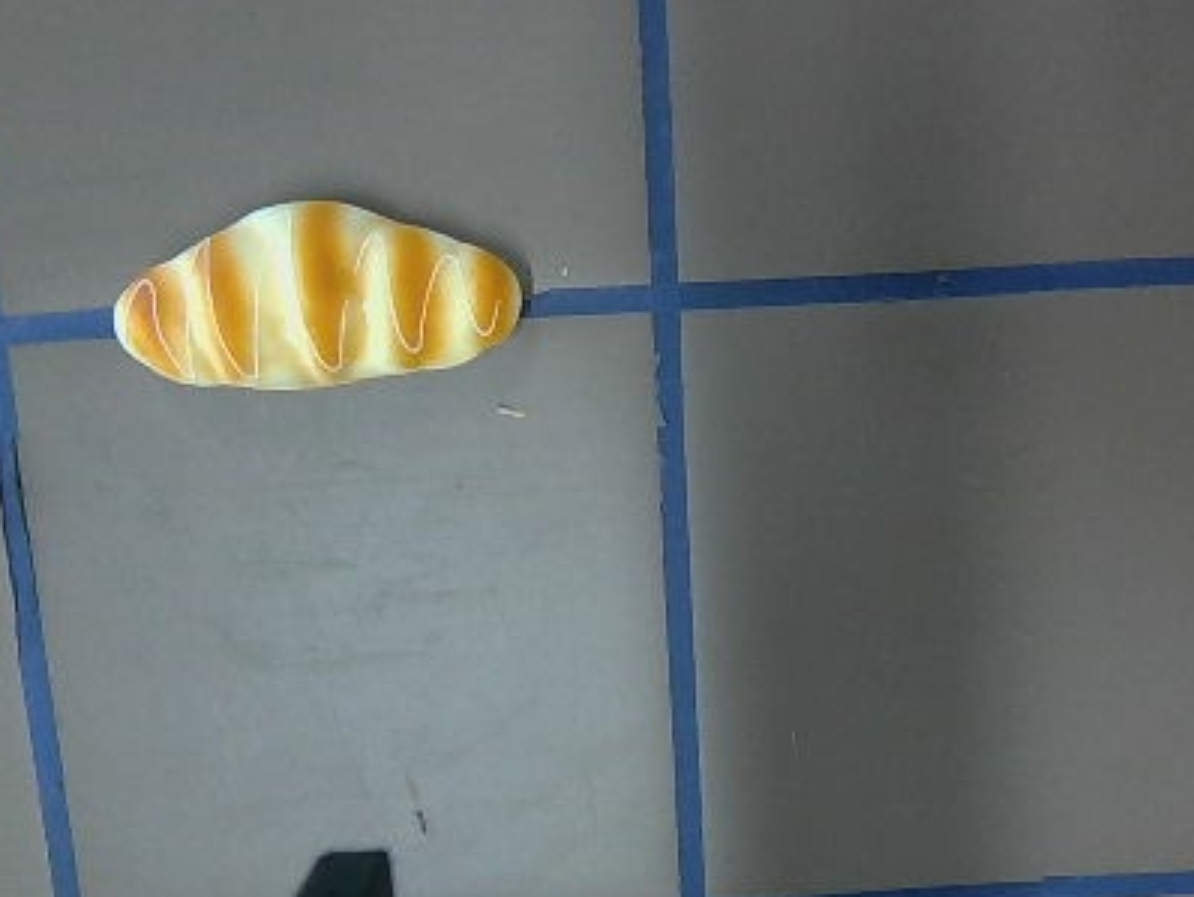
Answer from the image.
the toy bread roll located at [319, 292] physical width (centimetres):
6
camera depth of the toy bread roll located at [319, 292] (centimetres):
46
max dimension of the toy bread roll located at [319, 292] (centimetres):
13
